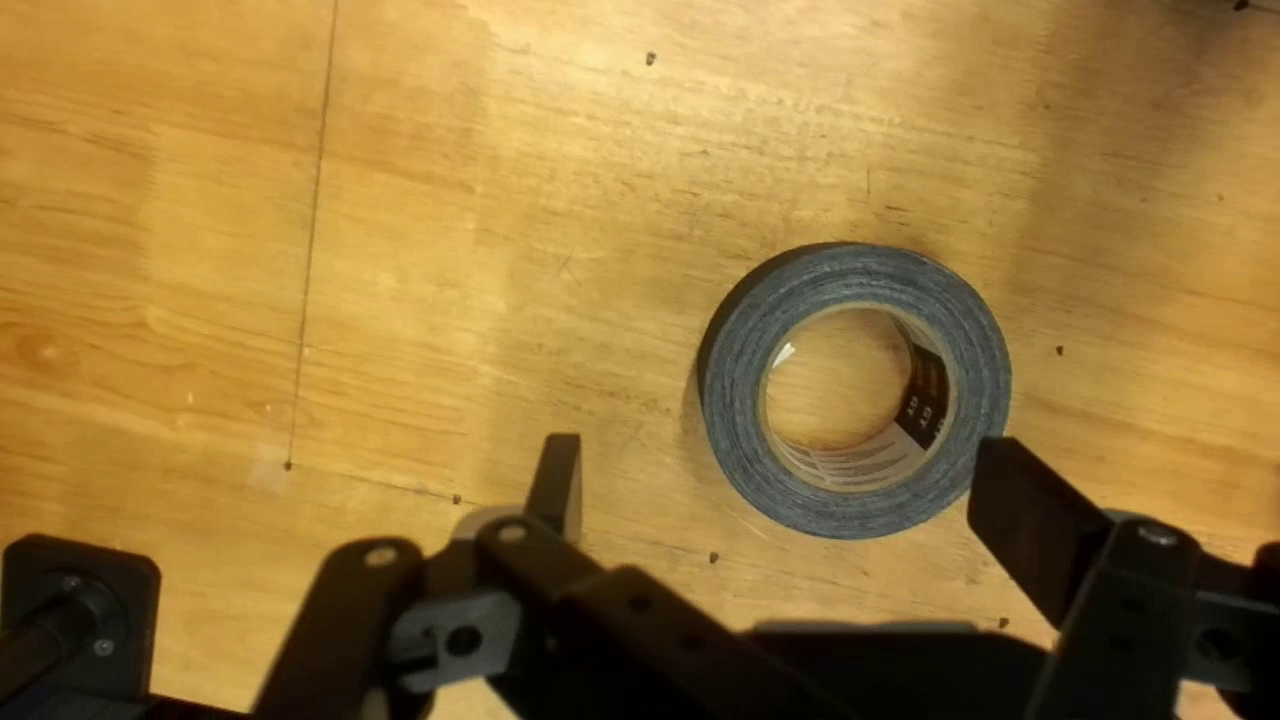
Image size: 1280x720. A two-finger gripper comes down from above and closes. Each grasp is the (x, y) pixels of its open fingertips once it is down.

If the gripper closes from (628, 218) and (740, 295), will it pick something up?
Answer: No

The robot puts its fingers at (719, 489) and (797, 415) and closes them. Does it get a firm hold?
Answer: Yes

